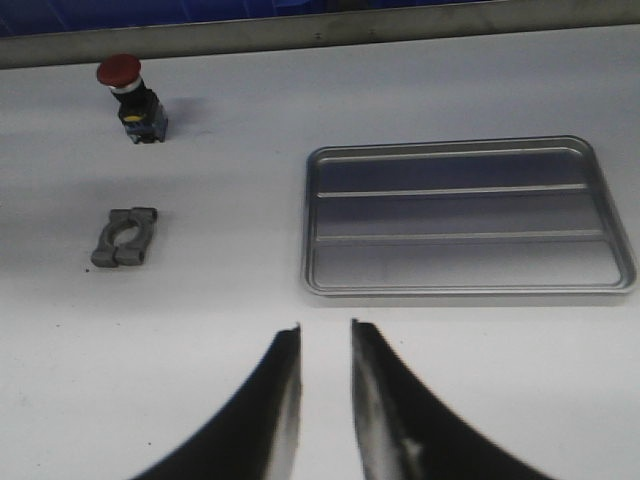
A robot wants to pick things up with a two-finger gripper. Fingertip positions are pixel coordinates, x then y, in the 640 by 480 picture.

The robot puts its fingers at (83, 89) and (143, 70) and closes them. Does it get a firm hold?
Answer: No

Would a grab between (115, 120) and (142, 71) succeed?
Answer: Yes

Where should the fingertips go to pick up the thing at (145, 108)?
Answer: [[100, 109], [163, 82]]

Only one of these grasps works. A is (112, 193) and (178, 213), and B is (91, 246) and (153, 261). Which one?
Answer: B

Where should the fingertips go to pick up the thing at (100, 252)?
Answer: [[93, 238], [163, 240]]

